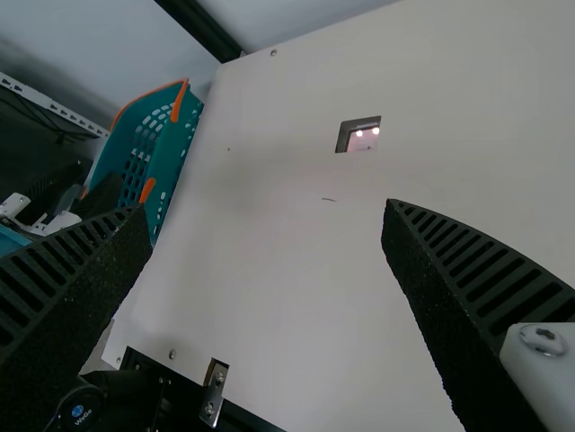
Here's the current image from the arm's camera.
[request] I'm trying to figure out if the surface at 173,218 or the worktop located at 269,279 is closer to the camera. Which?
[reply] The worktop located at 269,279 is nearer.
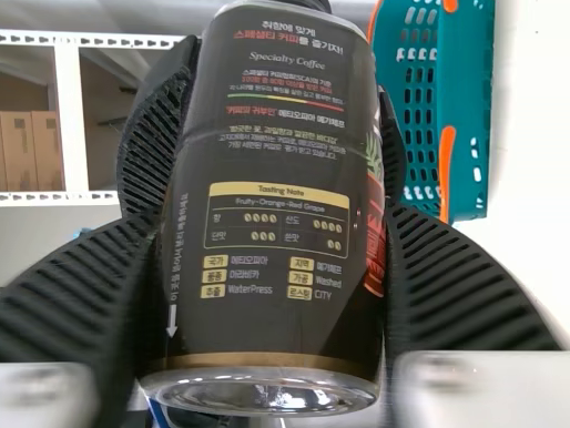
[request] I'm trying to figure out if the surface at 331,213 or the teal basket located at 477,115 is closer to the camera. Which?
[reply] The surface at 331,213 is nearer.
